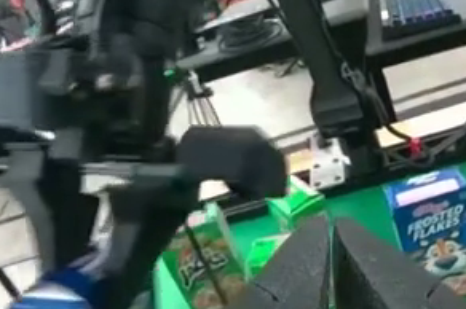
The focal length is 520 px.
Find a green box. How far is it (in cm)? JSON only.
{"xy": [208, 225], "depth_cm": 55.5}
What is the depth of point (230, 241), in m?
0.58
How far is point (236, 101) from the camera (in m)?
3.89
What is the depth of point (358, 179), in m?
0.73
